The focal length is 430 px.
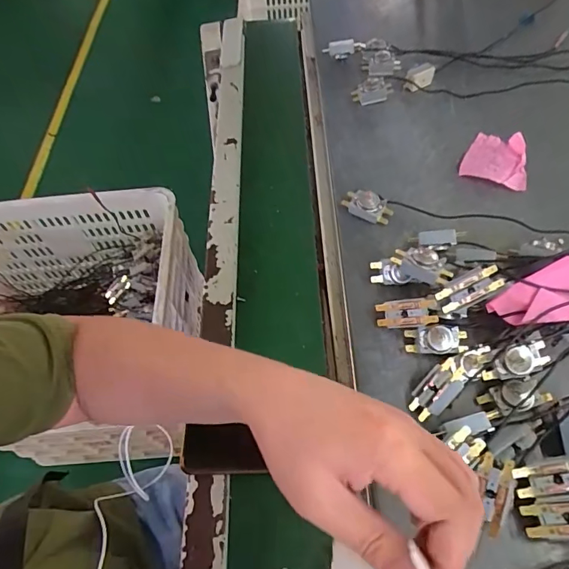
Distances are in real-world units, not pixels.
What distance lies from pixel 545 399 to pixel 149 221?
27.34 inches

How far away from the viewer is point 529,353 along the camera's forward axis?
0.378 meters

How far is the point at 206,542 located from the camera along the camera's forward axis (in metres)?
0.380

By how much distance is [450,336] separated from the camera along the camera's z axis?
0.411 m

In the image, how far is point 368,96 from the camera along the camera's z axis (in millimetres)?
617

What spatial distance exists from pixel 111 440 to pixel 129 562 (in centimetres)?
53.5

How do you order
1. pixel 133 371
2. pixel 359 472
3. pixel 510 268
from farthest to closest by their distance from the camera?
pixel 510 268 > pixel 133 371 > pixel 359 472

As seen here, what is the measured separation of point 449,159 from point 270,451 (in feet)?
1.564

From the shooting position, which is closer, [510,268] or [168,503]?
[510,268]

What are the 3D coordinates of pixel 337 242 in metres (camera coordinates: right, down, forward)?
(0.065, -0.051, 0.530)

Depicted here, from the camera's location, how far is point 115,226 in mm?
838

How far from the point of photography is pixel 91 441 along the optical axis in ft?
2.987

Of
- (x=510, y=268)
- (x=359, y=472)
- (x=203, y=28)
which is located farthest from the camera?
(x=203, y=28)

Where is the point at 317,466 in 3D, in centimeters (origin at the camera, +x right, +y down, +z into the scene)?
(1.6, 8.8, 21.0)

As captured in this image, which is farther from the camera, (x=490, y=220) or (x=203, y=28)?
(x=203, y=28)

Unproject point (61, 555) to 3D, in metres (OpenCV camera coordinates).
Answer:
(-0.195, 0.238, 0.380)

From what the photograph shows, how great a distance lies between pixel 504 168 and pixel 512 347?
269 millimetres

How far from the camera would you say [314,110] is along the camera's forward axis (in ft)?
2.211

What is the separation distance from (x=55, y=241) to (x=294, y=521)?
2.415 feet

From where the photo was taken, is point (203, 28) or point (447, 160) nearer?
point (447, 160)

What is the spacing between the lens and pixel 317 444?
0.693 ft

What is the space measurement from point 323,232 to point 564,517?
36.8 cm

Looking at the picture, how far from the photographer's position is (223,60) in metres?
0.797
